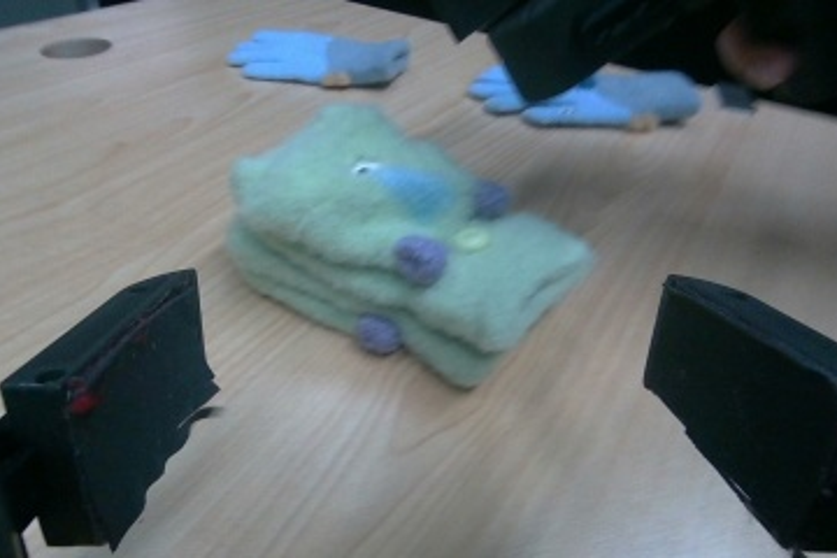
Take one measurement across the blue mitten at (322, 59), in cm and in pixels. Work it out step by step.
True size ≈ 12.7 cm
Opposite edges: (234, 52), (405, 67)
Apparent size = √((405 − 234)² + (67 − 52)²) = 172 px
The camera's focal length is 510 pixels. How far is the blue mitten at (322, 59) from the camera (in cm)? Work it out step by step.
Depth = focal length × true size / apparent size = 510 × 12.7 / 172 = 37.7 cm
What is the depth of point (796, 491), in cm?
6.5
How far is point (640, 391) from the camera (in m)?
0.163
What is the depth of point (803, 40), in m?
0.162
